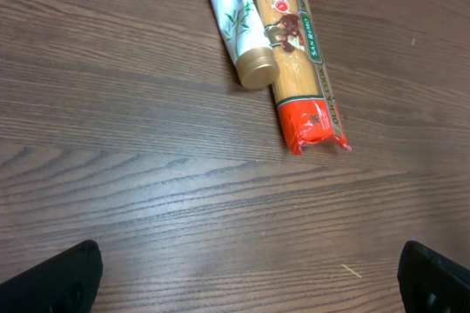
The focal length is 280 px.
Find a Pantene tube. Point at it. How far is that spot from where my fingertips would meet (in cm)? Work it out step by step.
Where the fingertips would meet: at (243, 257), depth ≈ 9.5 cm
Pantene tube: at (239, 23), depth ≈ 33.2 cm
Ahead = object depth − fingertip depth = 33.2 − 9.5 = 23.7 cm
Right of the fingertips ≈ -0.6 cm
Down from the fingertips ≈ -19.3 cm
Straight-line distance = √(ahead² + right² + down²) = √(23.7² + (-0.6)² + (-19.3)²) = 30.6 cm
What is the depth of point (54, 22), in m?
0.28
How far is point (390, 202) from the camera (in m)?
0.40
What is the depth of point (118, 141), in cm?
27.9
